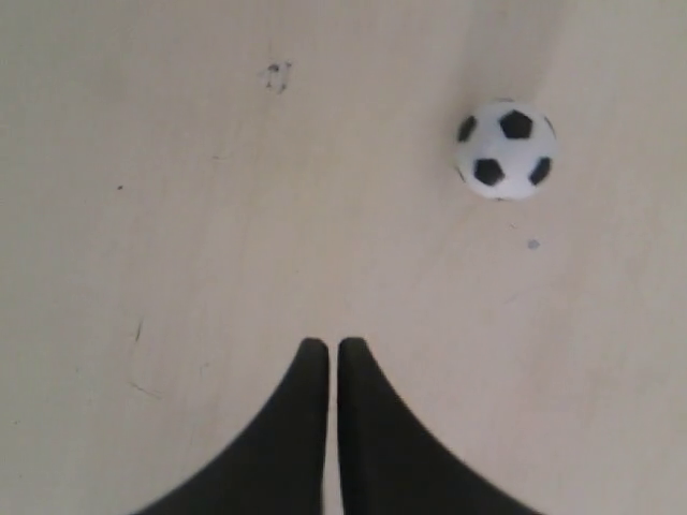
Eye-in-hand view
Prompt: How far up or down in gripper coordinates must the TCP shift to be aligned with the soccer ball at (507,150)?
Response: Up: 36 mm

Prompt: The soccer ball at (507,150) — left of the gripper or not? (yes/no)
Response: No

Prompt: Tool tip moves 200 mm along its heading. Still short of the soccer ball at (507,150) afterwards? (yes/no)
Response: No

